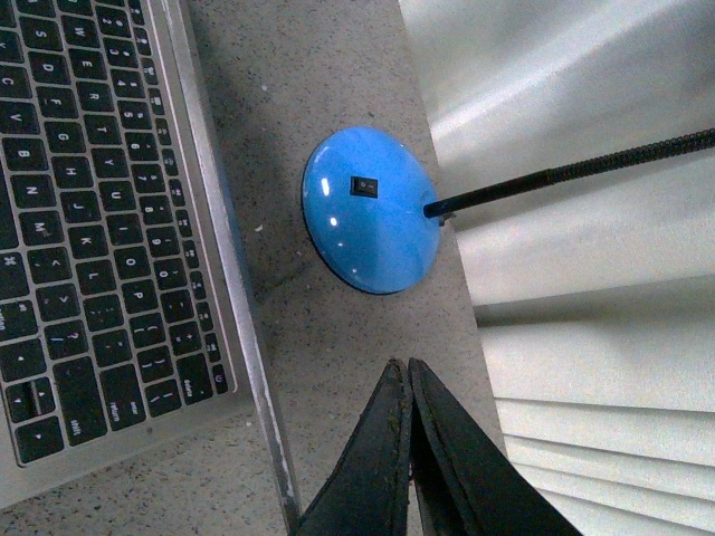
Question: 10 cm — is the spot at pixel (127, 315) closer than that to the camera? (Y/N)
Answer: N

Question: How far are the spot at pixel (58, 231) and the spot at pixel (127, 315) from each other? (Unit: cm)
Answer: approximately 5.4 cm

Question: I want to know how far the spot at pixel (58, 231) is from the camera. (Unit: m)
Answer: approximately 0.222 m

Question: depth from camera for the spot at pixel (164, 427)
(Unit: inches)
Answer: approximately 9.4 in

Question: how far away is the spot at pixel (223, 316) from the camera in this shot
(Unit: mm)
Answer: approximately 267 mm

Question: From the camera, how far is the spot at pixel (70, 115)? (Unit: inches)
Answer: approximately 9.2 in

